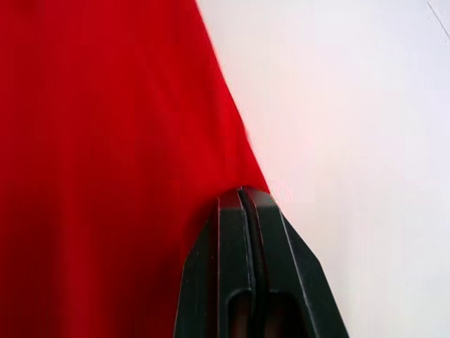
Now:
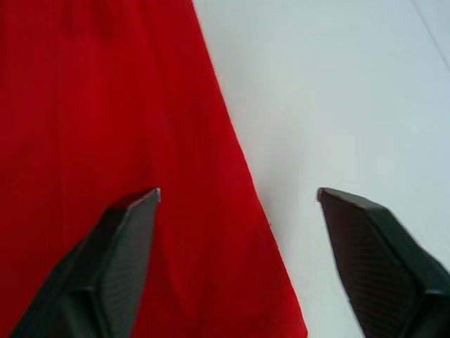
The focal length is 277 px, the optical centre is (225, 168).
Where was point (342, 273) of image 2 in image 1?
on the gripper
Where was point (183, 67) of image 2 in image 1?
[188, 39]
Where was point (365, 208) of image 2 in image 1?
on the gripper
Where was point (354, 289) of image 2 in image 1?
on the gripper
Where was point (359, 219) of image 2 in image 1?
on the gripper
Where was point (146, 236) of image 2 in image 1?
on the gripper
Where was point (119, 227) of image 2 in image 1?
on the gripper
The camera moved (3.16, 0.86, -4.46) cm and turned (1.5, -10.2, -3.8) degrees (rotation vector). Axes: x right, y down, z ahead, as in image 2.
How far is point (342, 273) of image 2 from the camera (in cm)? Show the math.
Same point in image 1: it moves with the camera, so can't triangulate
Depth by eye ≈ 8.3 cm
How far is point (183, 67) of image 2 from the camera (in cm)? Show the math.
Same point in image 1: (188, 39)
Lens distortion: small
Without the rotation = (188, 39) rotated by (-1.5, 10.2, 3.8) degrees = (246, 48)
Parallax in x = 246 - 183 = 63 px
Pixels from centre = 246 - 225 = 21 px
Depth = (focal length × move right - pixels from centre × move ahead) / parallax = (277 × 3.16 - 21 × (-4.46)) / 63 = (875.32 - (-93.66)) / 63 = 968.98 / 63 = 15.4 cm
